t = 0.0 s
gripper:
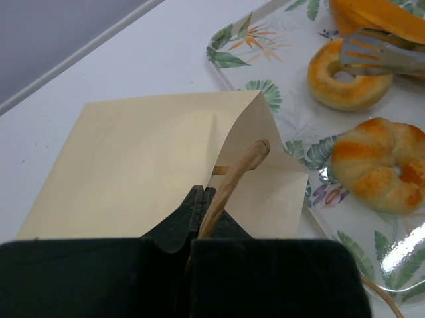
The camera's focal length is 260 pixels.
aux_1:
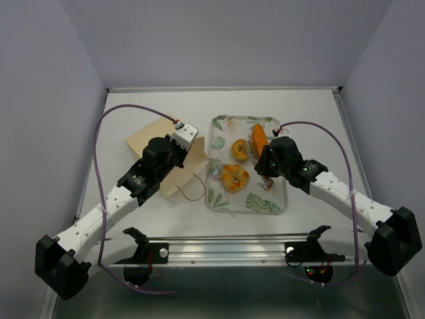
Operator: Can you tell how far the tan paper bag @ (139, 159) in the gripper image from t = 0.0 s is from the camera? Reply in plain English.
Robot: From where the picture was taken, the tan paper bag @ (139, 159) in the gripper image from t = 0.0 s is about 0.219 m away.
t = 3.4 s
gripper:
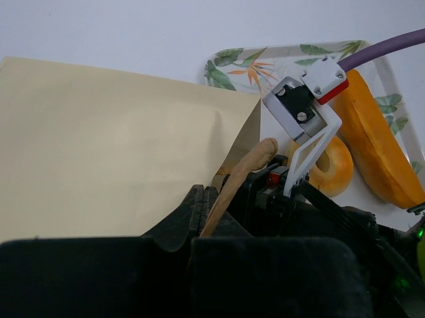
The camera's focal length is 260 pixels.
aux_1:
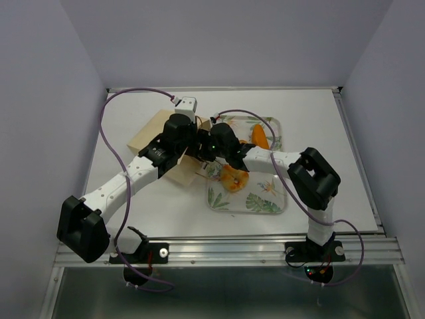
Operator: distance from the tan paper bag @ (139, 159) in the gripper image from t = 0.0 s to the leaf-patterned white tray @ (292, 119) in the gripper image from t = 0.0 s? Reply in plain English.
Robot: From the tan paper bag @ (139, 159) in the gripper image from t = 0.0 s to the leaf-patterned white tray @ (292, 119) in the gripper image from t = 0.0 s it is 0.229 m.
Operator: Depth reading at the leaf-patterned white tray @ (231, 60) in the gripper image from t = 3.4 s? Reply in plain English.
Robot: The leaf-patterned white tray @ (231, 60) in the gripper image from t = 3.4 s has a depth from the camera of 0.398 m.
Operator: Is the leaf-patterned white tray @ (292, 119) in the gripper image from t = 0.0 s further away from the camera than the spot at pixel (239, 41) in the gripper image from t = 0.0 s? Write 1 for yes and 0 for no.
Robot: 0
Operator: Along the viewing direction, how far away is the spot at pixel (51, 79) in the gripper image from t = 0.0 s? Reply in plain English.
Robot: The picture puts the spot at pixel (51, 79) in the gripper image from t = 0.0 s at a depth of 0.518 m.
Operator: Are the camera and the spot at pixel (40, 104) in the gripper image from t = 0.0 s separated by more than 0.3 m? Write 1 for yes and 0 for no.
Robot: 1
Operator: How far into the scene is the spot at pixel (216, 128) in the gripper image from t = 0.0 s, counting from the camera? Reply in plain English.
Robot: The distance from the camera to the spot at pixel (216, 128) in the gripper image from t = 0.0 s is 0.190 m.
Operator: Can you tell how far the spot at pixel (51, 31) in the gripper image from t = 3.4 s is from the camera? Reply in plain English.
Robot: The range from the camera to the spot at pixel (51, 31) in the gripper image from t = 3.4 s is 0.379 m.
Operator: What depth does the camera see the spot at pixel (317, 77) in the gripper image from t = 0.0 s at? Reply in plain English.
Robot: The depth of the spot at pixel (317, 77) in the gripper image from t = 0.0 s is 0.328 m.
